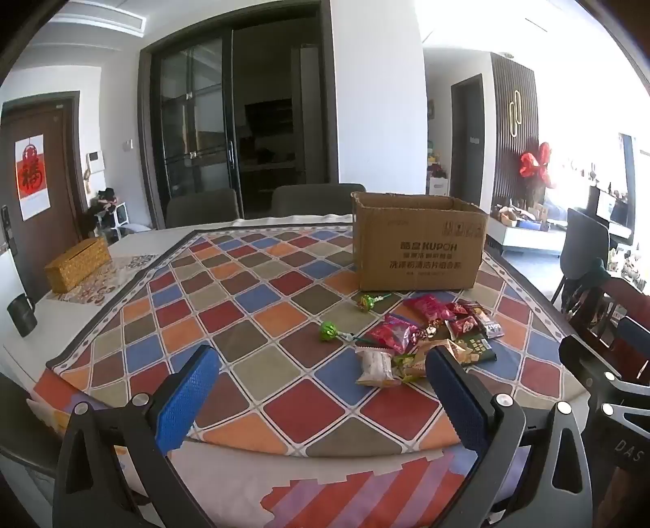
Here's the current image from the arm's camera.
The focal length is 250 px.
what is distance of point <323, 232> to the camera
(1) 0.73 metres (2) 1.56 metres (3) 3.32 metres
(1) 0.73 metres

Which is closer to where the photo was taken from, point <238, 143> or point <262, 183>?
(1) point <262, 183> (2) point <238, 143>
(2) point <238, 143>

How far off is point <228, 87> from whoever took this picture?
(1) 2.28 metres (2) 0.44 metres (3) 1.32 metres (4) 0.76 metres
(3) 1.32 metres

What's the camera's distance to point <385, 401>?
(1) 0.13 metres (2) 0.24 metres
(2) 0.24 metres

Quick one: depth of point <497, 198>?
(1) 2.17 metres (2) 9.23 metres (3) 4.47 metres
(1) 2.17 metres

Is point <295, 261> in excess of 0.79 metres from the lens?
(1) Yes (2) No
(2) No

